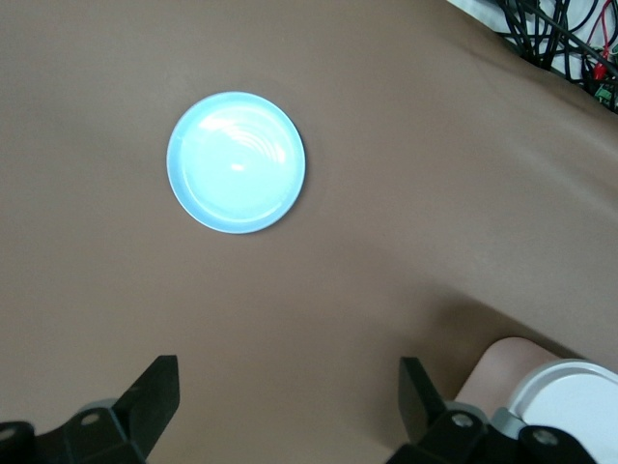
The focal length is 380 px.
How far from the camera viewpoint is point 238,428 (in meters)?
0.558

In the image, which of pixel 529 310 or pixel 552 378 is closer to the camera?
pixel 552 378

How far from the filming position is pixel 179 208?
52.4cm

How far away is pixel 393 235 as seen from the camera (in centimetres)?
51.6

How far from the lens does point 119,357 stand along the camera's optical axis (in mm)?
552

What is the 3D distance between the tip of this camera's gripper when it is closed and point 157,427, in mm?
55

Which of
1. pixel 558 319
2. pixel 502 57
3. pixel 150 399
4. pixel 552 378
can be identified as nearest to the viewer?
pixel 150 399

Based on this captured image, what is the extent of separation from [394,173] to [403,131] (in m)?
0.056

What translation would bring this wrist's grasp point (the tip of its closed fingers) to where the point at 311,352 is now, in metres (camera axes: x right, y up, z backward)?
(0.009, -0.105, -0.375)

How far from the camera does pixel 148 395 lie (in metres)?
0.122

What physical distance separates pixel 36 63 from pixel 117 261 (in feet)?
0.956

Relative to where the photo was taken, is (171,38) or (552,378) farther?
(171,38)

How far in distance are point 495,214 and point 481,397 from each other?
239 mm

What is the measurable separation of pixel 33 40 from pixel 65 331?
1.345 ft

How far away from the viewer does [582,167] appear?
495mm

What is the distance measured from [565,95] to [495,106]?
9.0 centimetres

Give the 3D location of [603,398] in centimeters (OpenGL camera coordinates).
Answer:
(29.2, -16.3, -37.3)

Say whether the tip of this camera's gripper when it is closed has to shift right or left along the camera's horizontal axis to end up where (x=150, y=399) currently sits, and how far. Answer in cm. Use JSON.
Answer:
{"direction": "left", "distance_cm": 4.4}

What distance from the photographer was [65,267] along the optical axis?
1.771ft

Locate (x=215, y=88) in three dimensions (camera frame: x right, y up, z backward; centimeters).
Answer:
(-13.0, 20.0, -50.4)

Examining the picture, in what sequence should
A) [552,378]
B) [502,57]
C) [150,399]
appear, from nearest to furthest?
[150,399] → [552,378] → [502,57]

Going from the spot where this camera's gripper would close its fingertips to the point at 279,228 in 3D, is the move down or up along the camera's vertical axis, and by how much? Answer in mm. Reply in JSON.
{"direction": "up", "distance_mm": 73}

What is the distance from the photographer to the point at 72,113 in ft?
1.689

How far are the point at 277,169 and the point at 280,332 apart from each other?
23.0 centimetres

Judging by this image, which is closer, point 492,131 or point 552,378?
point 552,378

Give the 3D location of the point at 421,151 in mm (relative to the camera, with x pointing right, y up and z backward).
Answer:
(147, 114, -502)

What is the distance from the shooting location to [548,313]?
1.703 ft
